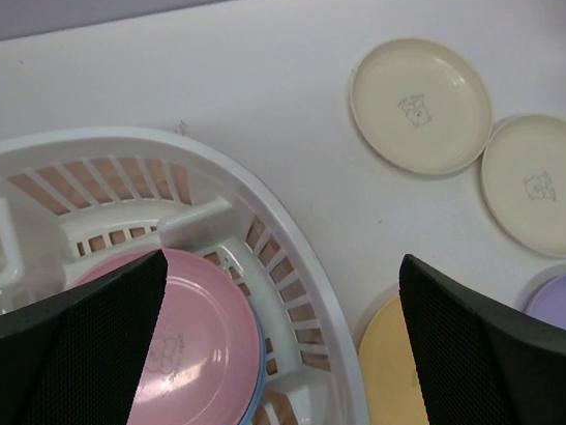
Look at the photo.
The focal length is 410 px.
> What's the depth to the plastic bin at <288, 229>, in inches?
12.5 in or so.
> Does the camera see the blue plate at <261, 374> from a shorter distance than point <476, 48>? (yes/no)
Yes
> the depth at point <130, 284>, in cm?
Roughly 11.9 cm.
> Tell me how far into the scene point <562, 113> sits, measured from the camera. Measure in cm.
The depth is 57.4 cm.
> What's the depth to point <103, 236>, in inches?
It's roughly 17.7 in from the lens.
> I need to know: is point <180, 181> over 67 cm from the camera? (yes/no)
No
